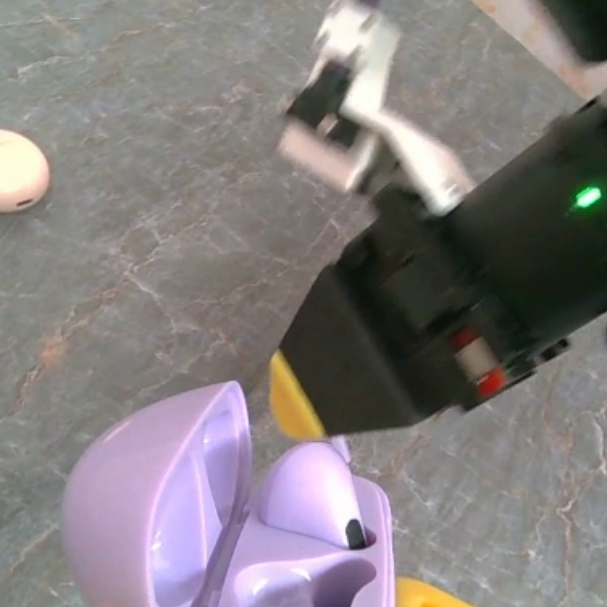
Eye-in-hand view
Would it be false to say the lid is to the right of the earbud located at (307, 496) from the camera's view? yes
To tow the earbud located at (307, 496) farther from the lid, which way should the robot drag it, left or right? right
With the camera turning rightward, would whatever is at the centre of the current view leave the shot later or earlier than the light purple charging case located at (178, 562)? later
Which direction, right or left, would you tug the light purple charging case located at (178, 562) to get it farther from the middle of the image? left
